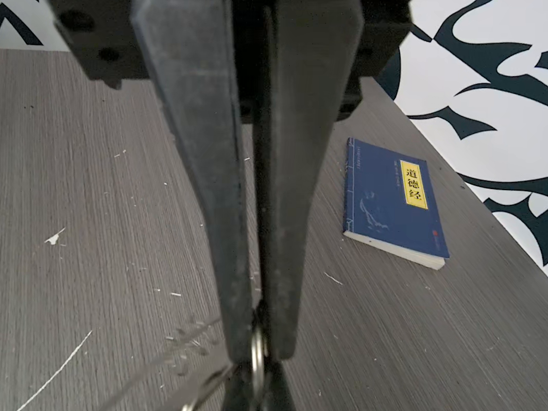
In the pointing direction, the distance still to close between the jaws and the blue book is 13.2 inches.
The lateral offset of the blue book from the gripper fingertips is 7.3 inches right.
